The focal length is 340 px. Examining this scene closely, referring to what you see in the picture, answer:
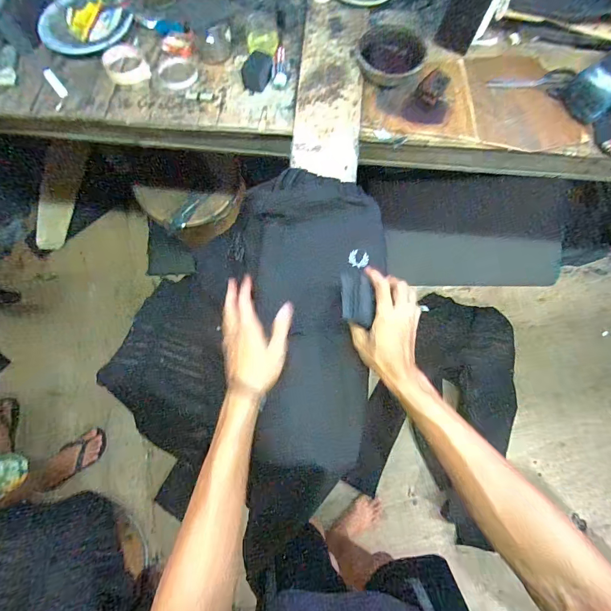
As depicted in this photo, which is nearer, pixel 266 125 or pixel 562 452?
pixel 266 125

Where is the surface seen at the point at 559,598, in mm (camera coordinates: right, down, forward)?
(221, 254, 293)

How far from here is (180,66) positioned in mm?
733

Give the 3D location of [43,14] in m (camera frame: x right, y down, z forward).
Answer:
(-0.583, -0.647, 0.751)

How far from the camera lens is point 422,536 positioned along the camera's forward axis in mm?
1196

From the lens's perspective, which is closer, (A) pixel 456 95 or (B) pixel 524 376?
(A) pixel 456 95

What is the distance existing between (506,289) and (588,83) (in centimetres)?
96.8

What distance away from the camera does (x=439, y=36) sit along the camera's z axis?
74.6cm

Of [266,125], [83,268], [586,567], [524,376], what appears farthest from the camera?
[83,268]

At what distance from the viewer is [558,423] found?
1.338m

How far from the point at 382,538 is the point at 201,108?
4.616 feet

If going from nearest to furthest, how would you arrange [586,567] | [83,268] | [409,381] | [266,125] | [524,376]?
[586,567]
[409,381]
[266,125]
[524,376]
[83,268]

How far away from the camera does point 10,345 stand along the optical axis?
1.435m

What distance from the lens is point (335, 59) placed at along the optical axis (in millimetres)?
712

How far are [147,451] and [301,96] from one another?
129.5 centimetres

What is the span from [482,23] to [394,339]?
74.4 cm

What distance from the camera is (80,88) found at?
0.709 metres

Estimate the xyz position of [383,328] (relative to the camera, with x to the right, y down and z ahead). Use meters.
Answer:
(0.107, 0.031, 0.462)

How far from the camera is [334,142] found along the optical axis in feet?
2.118

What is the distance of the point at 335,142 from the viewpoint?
2.119ft

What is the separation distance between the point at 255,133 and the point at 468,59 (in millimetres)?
490

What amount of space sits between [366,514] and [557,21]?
1484 millimetres
